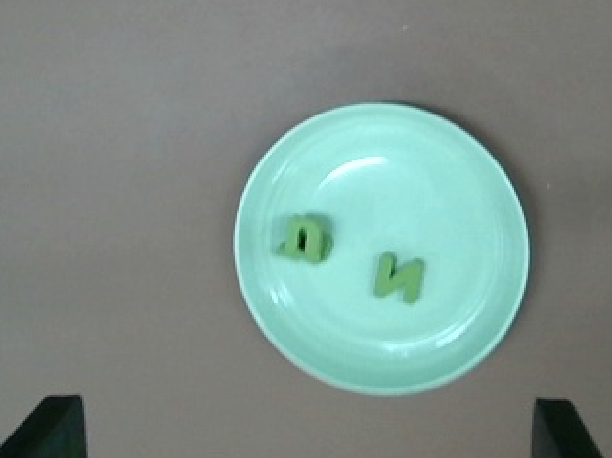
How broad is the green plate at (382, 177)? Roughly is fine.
Approx. 0.20 metres.

